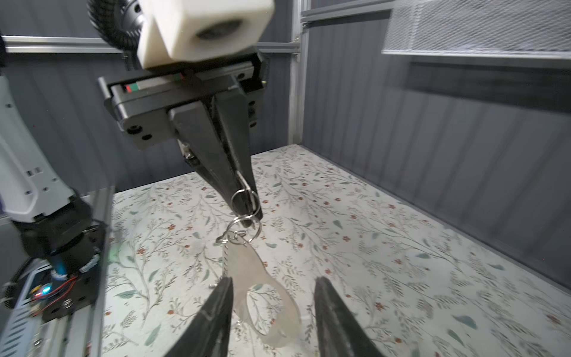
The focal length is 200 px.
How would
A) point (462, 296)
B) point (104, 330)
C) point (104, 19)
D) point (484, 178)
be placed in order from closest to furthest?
point (104, 19) < point (104, 330) < point (462, 296) < point (484, 178)

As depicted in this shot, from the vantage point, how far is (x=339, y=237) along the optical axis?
0.47m

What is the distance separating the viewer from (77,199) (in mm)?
360

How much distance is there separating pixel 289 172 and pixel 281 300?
0.43 meters

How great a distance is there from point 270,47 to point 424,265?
76.2 centimetres

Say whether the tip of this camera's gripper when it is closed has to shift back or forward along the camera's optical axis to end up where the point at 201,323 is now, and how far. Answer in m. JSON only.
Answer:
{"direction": "back", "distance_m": 0.029}

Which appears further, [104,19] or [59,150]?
[59,150]

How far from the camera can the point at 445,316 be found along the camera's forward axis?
33.0 centimetres

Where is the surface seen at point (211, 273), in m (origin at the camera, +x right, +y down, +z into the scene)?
(-0.125, 0.185, 0.397)

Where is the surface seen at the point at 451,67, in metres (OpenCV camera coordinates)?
(0.395, -0.221, 0.447)

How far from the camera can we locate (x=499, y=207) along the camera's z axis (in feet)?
1.45

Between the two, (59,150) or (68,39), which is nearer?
(68,39)

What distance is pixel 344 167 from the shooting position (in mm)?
766

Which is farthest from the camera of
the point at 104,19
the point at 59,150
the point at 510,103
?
the point at 59,150

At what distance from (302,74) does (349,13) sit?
0.895 feet

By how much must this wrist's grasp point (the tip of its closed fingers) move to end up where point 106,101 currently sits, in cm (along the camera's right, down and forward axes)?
(-8.8, -8.6, 1.2)

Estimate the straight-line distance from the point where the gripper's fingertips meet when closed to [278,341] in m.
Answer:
0.28

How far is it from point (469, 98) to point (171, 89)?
0.59 m

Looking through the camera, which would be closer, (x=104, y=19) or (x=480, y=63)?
(x=104, y=19)

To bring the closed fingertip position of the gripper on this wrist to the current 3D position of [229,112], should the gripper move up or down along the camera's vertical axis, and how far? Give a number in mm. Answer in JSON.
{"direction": "up", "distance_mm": 87}

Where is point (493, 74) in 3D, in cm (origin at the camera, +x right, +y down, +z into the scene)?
(43.4, -18.3, 39.8)

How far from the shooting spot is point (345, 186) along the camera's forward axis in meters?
0.65

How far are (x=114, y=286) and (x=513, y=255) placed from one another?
82.5 cm

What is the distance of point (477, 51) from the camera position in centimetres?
32.7

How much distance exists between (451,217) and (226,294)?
2.154ft

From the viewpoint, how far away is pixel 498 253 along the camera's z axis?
44.3 centimetres

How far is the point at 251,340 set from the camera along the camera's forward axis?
304mm
